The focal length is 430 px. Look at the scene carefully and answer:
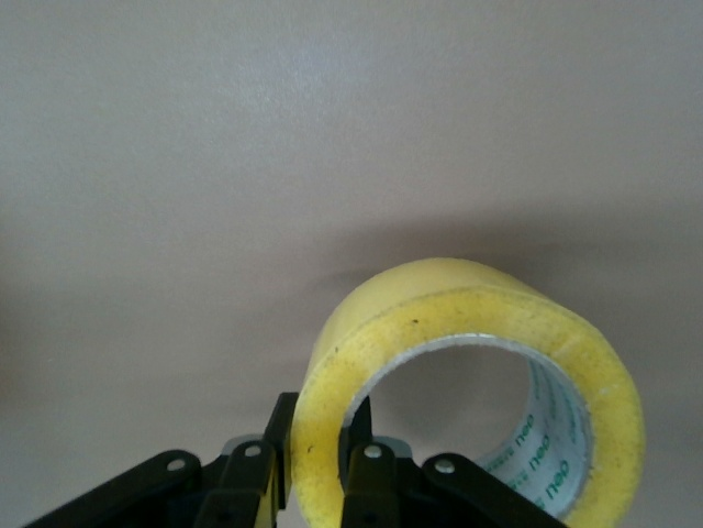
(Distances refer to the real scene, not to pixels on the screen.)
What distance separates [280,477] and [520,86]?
189mm

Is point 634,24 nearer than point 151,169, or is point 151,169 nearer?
point 634,24

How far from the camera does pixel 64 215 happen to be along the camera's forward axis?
22.7 centimetres

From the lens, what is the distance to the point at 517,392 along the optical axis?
218 millimetres

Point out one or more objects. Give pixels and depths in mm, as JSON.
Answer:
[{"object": "tape", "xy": [439, 295], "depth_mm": 126}]

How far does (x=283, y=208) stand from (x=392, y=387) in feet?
0.35

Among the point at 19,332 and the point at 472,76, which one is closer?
the point at 472,76

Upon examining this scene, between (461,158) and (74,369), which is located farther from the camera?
(74,369)

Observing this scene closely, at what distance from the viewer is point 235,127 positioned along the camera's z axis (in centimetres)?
20.8

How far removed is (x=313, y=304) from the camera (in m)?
0.22

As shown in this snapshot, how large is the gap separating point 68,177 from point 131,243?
47 millimetres

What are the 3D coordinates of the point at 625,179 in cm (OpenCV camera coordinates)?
(12.8, -4.0, 19.9)

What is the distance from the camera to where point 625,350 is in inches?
8.49

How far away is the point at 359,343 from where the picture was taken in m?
0.13

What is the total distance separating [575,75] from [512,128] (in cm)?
3.5

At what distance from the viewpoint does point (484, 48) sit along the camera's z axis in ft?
0.63

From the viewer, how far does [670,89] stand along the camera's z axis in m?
0.19

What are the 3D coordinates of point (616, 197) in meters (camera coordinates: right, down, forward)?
(0.125, -0.032, 0.201)
